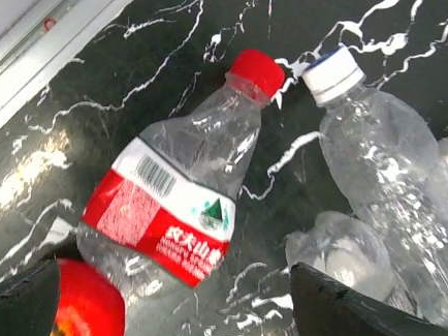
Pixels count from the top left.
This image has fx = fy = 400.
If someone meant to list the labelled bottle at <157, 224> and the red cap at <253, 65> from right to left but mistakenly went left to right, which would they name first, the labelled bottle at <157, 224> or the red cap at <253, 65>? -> The labelled bottle.
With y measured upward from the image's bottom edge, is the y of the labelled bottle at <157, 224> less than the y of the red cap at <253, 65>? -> Yes.
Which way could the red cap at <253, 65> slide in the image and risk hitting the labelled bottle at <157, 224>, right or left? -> Left.
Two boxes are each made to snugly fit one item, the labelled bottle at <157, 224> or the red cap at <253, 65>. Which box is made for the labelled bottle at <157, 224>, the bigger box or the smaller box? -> The bigger box.
